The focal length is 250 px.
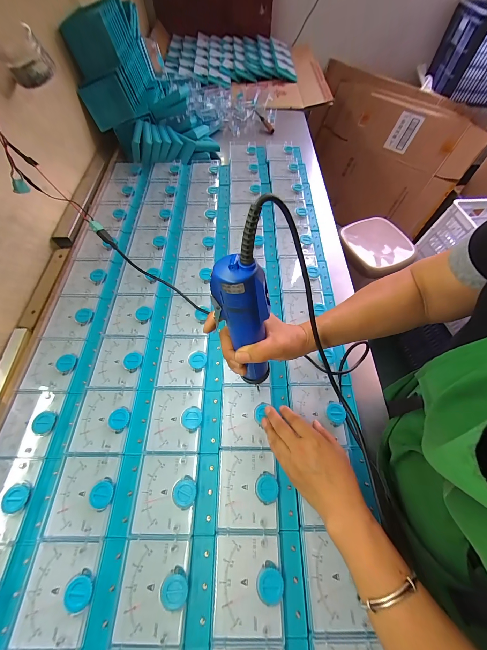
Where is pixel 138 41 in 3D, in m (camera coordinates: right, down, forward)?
(-0.318, -0.858, 0.743)

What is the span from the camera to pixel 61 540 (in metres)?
0.319

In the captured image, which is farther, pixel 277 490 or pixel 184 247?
pixel 184 247

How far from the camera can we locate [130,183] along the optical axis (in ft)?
2.236

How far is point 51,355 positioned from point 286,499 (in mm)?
458

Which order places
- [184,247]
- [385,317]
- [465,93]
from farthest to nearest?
[465,93] → [184,247] → [385,317]

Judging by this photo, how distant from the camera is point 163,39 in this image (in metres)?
1.126

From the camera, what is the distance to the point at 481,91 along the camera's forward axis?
1.275 m

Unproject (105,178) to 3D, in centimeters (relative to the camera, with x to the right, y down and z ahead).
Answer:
(-38.9, -41.1, 69.2)

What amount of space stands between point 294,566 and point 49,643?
0.290m

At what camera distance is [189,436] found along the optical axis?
383mm

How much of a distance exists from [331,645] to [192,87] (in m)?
1.330

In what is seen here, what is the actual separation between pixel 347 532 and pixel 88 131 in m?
1.021

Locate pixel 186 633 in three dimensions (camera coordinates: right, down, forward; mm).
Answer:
(-66, 355, 283)

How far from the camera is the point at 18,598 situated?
296 mm

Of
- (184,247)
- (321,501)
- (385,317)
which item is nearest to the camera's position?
(321,501)

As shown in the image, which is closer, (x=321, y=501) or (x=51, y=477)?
(x=321, y=501)

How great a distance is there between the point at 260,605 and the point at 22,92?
97.2 cm

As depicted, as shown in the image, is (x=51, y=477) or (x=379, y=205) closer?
(x=51, y=477)

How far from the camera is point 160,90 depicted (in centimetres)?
82.6

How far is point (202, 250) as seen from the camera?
56.2 cm

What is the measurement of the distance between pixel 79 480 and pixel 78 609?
133mm

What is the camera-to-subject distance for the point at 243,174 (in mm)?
699
